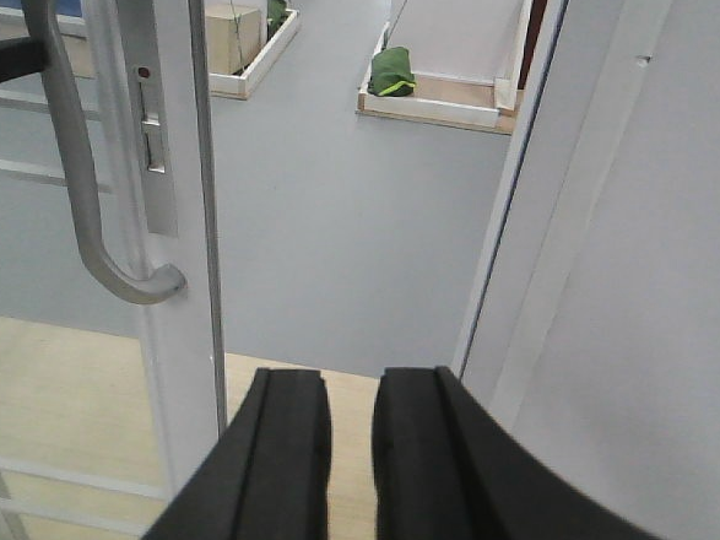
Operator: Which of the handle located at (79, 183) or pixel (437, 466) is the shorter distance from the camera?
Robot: Pixel (437, 466).
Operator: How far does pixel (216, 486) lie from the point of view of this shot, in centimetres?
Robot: 8.1 centimetres.
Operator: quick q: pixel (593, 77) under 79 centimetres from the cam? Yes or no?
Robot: Yes.
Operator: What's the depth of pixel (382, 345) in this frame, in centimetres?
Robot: 156.4 centimetres.
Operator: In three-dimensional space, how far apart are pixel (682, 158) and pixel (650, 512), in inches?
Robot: 13.4 inches.
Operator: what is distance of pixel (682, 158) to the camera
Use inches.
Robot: 15.8 inches.
